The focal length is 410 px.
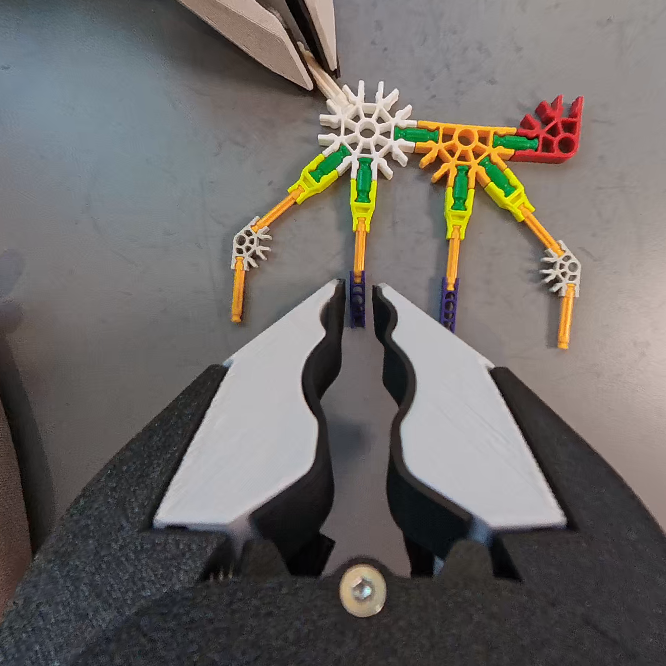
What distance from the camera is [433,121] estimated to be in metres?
0.158

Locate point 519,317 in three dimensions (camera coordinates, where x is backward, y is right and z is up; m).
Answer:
(-0.157, 0.075, 0.007)

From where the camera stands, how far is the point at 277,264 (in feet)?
0.542

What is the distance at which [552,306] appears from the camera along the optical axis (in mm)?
156

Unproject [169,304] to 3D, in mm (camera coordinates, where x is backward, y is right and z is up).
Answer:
(-170, -65, 12)

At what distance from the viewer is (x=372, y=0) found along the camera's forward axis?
0.158 metres

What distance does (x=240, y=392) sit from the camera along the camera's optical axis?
0.296 ft

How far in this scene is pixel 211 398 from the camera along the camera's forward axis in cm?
8.9

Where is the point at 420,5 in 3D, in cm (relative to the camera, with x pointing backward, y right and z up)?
(-15.7, 3.6, 13.0)

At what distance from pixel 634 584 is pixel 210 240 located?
0.162 meters

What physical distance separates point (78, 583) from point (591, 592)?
7.0cm

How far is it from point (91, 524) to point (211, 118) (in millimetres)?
153

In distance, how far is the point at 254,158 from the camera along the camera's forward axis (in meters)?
0.165

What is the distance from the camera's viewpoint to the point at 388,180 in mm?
160

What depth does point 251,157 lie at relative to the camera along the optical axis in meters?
0.165
